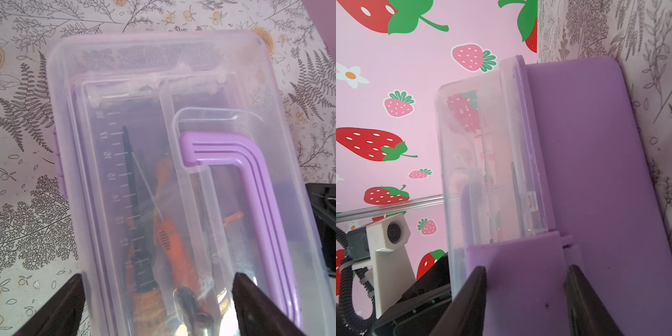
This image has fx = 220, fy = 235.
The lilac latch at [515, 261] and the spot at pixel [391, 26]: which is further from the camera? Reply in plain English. In terms of distance to the camera, between the lilac latch at [515, 261] and the spot at pixel [391, 26] the larger belongs to the spot at pixel [391, 26].
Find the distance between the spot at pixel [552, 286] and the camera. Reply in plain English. The distance between the camera and the spot at pixel [552, 286] comes out to 9.5cm.
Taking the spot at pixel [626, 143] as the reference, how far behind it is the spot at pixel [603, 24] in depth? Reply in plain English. Measured from the camera, the spot at pixel [603, 24] sits behind the spot at pixel [626, 143] by 2.5cm.
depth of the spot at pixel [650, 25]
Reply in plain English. Judging by eye, the spot at pixel [650, 25] is 10.3cm from the camera.
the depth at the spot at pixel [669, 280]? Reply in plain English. The distance from the camera to the spot at pixel [669, 280] is 11.2cm.
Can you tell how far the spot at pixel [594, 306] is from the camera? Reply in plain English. From where the picture was taken, the spot at pixel [594, 306] is about 6.9cm away.
